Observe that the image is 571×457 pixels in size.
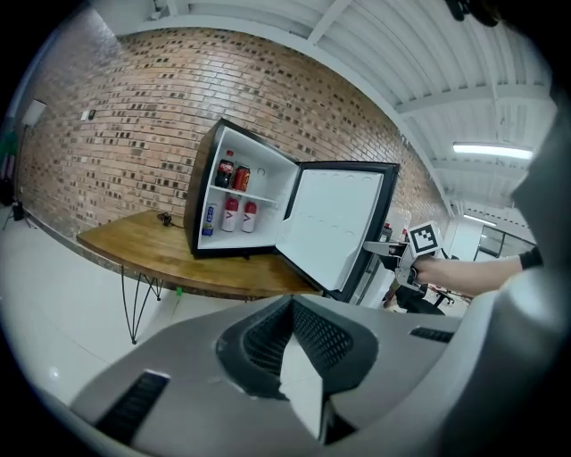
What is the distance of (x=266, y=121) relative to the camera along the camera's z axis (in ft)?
2.878

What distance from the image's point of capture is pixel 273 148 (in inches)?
19.95

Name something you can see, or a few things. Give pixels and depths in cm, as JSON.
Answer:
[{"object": "door", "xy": [335, 223], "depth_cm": 44.9}, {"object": "fridge", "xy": [236, 201], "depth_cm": 64.2}]

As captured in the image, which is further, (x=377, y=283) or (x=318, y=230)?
(x=377, y=283)

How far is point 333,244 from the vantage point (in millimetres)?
445

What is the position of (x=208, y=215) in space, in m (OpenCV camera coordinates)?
(-0.324, -0.033, 0.493)

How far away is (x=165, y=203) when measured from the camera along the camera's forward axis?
2.589 ft

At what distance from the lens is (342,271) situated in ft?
1.264

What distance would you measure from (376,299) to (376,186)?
141.0 cm

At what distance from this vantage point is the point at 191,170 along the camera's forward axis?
805 millimetres

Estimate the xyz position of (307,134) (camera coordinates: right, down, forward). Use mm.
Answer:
(152, -749, 1001)

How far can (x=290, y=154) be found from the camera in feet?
3.304

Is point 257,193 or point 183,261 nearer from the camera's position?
point 183,261

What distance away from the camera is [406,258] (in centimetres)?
24.0

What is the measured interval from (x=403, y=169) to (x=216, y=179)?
2.291 m

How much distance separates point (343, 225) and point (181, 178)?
1.075m

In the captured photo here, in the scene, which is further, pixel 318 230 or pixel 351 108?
pixel 351 108

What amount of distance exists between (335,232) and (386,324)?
16.31 inches
